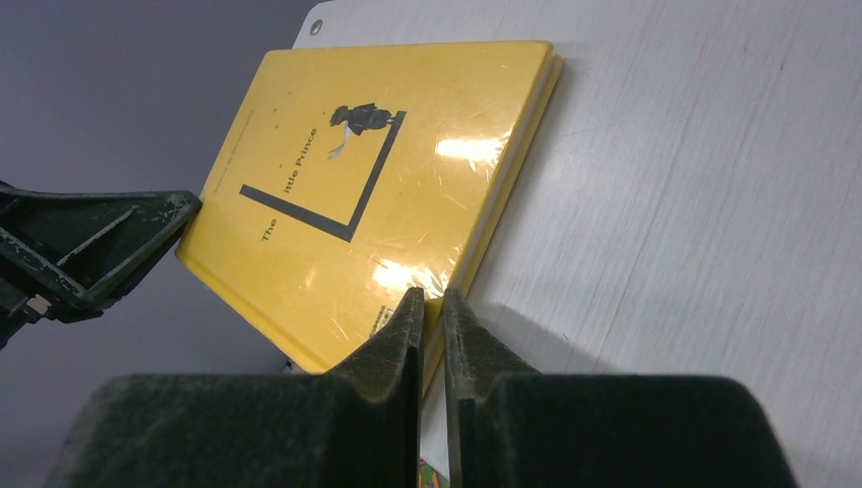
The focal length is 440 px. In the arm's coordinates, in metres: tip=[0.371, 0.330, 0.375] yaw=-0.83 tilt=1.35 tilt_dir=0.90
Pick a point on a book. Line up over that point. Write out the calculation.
Book: pixel (376, 183)
Going straight down, the gripper lands at: (453, 304)
Offset right in the image ≈ -0.023 m
Offset up in the image ≈ 0.048 m
Image right, in the arm's axes = (cos(yaw), sin(yaw)) = (cos(-0.83), sin(-0.83)) = (0.675, -0.738)
Image up, in the arm's axes = (-sin(yaw), cos(yaw)) = (0.738, 0.675)
Move = offset right · image right + offset up · image up = -0.023 · (0.675, -0.738) + 0.048 · (0.738, 0.675) = (0.020, 0.049) m
New position = tip + move = (0.371, 0.330) + (0.020, 0.049) = (0.391, 0.379) m
Distance to move = √(0.020² + 0.049²) = 0.053 m
Lined up to begin with (within 0.02 m)? 0.053 ≥ 0.02, so no
